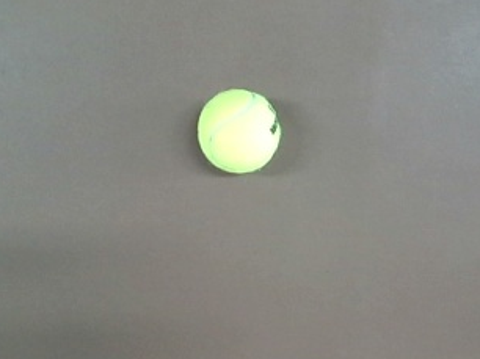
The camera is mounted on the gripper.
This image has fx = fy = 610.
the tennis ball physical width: 65 mm.
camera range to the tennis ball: 474 mm.
